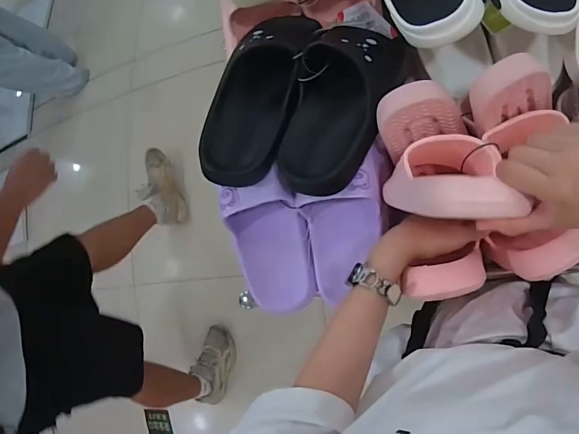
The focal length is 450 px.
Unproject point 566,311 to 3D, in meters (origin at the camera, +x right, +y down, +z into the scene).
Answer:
(0.280, 0.092, 0.386)

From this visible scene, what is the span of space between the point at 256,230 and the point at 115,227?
2.902 ft

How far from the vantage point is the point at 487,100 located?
370mm

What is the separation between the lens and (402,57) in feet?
1.603

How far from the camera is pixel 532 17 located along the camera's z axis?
0.368m

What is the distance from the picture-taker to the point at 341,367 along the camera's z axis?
0.378m

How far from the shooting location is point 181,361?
4.762 ft

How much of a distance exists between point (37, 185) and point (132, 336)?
1.613 ft

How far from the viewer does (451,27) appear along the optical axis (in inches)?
15.27

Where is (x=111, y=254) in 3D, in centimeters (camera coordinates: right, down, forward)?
(-52.9, 9.1, 124.2)

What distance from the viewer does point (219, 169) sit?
462mm

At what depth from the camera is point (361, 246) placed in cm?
50.3

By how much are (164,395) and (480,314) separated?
114.3cm

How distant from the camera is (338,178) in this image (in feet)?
1.455

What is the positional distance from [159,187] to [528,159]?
1.400m

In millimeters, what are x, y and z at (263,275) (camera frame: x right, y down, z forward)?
(-31, 69, 534)
